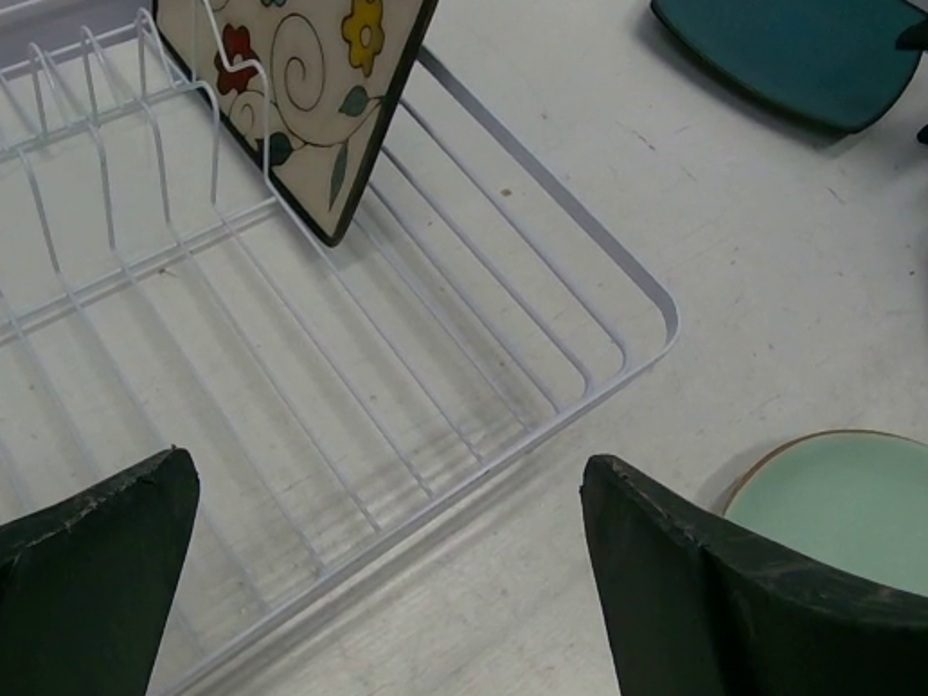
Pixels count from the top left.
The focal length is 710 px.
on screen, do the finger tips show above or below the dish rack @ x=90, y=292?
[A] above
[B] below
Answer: B
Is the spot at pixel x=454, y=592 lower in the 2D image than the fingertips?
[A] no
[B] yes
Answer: B
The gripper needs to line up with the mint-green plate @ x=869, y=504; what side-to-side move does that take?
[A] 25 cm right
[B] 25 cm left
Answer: A
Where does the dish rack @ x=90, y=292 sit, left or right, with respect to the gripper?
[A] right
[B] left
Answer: B
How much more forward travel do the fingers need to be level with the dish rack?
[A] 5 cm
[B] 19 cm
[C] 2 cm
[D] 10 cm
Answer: B
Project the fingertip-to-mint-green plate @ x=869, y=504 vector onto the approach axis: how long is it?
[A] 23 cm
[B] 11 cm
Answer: B
